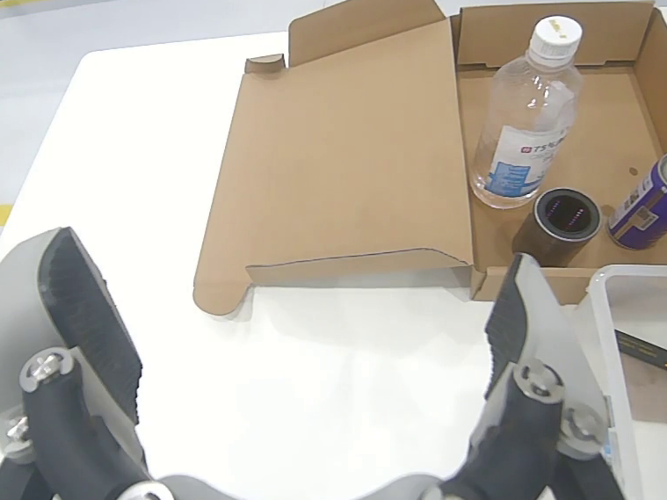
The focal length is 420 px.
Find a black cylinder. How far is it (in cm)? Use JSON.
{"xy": [563, 221], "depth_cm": 34.3}
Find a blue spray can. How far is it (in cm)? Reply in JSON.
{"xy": [661, 194], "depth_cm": 31.2}
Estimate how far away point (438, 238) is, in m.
0.35
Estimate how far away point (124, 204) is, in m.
0.51
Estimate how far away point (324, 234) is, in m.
0.40
